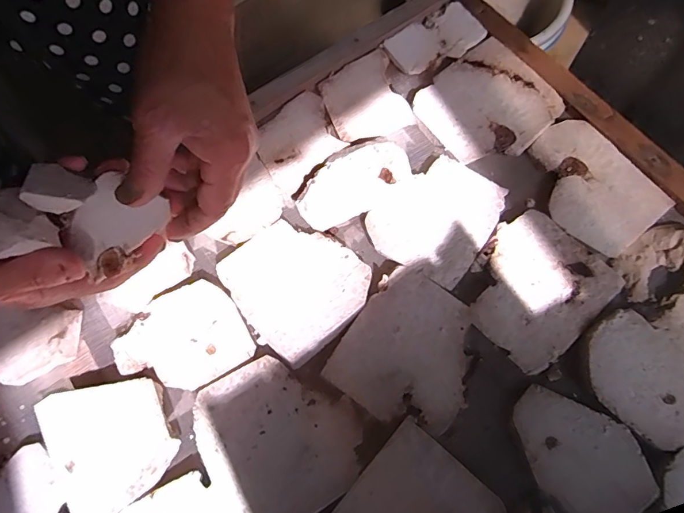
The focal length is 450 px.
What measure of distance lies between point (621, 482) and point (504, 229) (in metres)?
0.203

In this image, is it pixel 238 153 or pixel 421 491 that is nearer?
pixel 238 153

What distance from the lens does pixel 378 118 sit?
1.381 feet

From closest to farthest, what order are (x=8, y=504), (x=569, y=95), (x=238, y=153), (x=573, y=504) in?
(x=238, y=153)
(x=573, y=504)
(x=8, y=504)
(x=569, y=95)

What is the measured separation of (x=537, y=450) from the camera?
0.319 meters

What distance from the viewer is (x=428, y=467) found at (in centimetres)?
31.8

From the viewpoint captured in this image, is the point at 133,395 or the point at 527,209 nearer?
the point at 133,395

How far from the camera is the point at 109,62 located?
42.1cm

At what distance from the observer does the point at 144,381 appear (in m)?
0.342

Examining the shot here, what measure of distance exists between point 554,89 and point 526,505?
35.1 cm

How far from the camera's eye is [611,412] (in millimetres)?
320

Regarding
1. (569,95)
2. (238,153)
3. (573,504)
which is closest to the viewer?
(238,153)

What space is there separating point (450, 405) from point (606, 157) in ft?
0.835

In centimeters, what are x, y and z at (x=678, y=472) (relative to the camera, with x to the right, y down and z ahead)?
(23.4, 15.0, 29.9)

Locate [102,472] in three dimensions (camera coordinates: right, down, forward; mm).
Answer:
(-168, 152, 325)

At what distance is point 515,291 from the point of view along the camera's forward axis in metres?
0.358

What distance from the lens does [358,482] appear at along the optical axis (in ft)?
1.037

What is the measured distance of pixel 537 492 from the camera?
314 millimetres

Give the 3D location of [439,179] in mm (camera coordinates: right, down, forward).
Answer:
(88, -70, 398)

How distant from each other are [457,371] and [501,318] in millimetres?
57

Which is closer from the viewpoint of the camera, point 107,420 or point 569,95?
point 107,420

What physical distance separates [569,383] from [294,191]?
0.279 meters

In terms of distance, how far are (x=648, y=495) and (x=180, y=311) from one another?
36.8 cm
